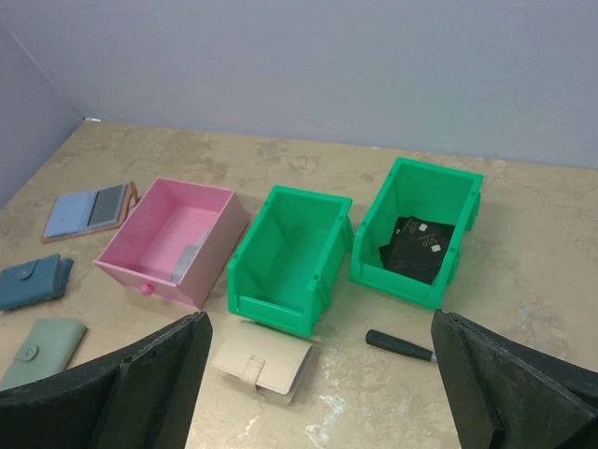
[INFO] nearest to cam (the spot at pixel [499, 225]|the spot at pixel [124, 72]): spot at pixel [499, 225]
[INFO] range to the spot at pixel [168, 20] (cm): 65.9
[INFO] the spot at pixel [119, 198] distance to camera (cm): 76.0
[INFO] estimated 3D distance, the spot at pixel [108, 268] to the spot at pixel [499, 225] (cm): 55.2
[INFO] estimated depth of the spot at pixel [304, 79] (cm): 64.8
